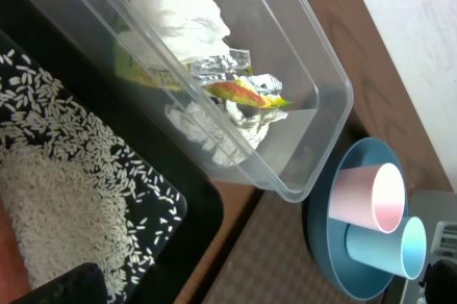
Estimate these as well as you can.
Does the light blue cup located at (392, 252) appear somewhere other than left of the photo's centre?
Yes
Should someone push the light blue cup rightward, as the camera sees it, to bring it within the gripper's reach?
No
